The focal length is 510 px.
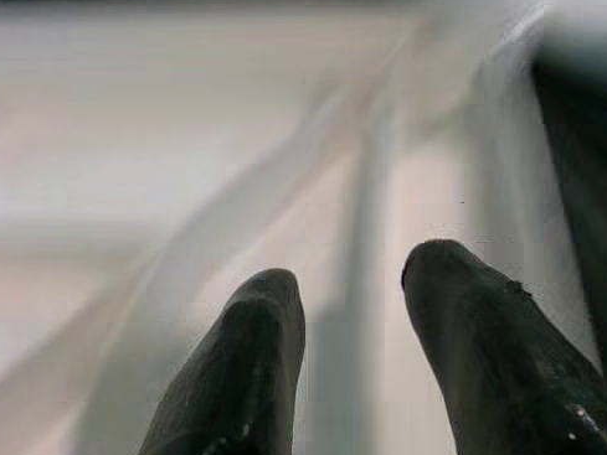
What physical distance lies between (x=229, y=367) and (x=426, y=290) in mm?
40

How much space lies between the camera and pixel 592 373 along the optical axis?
0.199 ft

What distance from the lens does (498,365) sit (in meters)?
0.064

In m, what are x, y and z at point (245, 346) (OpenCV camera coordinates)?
(-0.008, 0.016, 0.068)

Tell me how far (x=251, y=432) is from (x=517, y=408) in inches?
1.26

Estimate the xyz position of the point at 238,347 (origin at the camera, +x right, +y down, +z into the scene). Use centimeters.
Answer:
(-0.9, 1.7, 6.8)

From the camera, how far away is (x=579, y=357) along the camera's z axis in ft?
0.206

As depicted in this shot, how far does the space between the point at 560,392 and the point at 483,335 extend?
13 millimetres

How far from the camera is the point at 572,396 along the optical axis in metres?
0.057

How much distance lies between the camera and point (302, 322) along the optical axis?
0.312 feet

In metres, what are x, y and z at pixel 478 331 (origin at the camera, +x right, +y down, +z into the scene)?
(0.024, 0.015, 0.069)

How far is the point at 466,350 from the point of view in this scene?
71 millimetres

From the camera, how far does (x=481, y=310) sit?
0.071 meters

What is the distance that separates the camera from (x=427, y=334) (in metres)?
0.087

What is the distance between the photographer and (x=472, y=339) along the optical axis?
0.070 m
